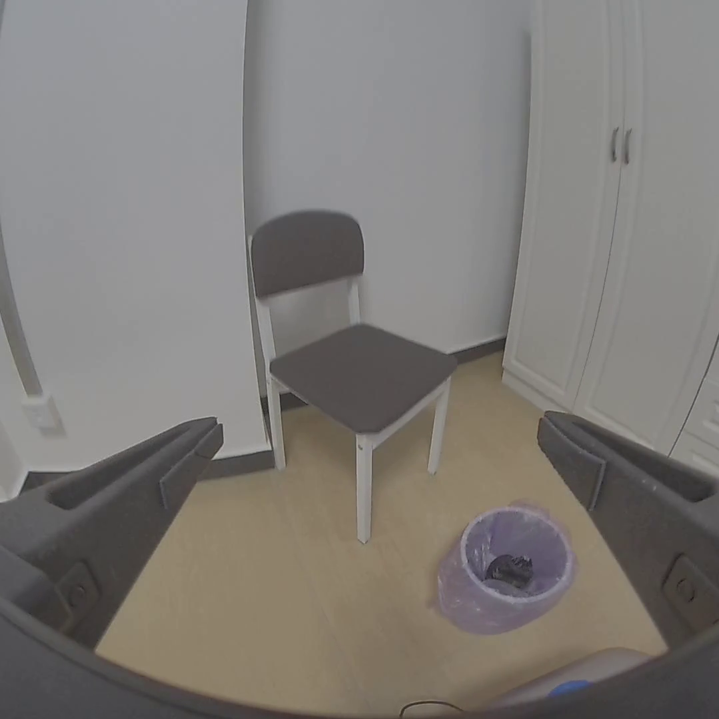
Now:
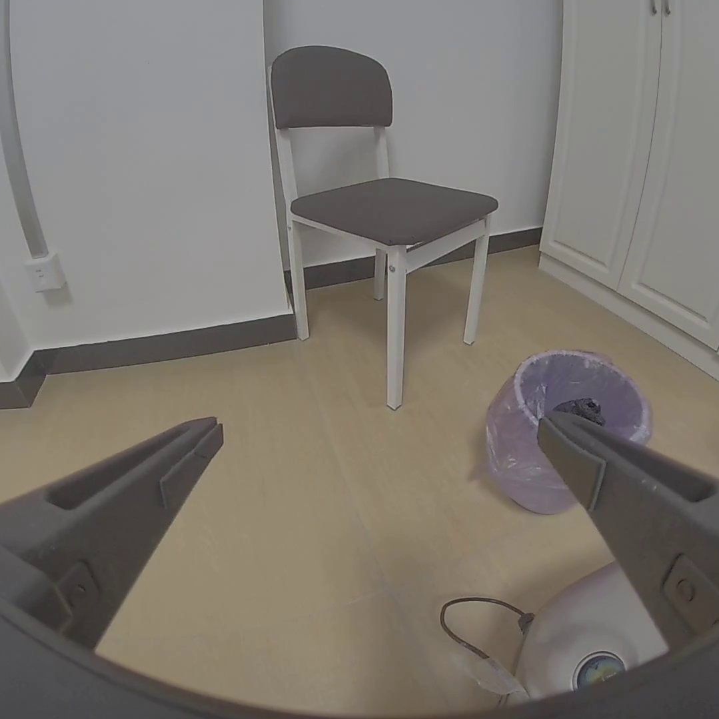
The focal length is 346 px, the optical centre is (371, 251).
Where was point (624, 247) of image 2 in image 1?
[578, 374]
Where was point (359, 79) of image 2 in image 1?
[334, 241]
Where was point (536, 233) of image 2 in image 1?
[499, 345]
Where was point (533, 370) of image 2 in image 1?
[478, 528]
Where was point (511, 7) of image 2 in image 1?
[480, 137]
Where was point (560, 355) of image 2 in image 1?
[503, 512]
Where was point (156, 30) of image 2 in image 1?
[139, 201]
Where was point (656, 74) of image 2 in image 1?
[614, 221]
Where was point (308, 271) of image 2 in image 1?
[284, 399]
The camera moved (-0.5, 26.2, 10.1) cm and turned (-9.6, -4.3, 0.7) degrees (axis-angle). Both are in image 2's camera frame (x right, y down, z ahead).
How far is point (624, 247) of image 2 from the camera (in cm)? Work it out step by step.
Same point in image 1: (578, 374)
Lens distortion: too large to triangulate
Depth: about 99.7 cm
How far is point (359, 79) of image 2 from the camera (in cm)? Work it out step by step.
Same point in image 1: (334, 241)
Lens distortion: too large to triangulate
Depth: about 87.0 cm
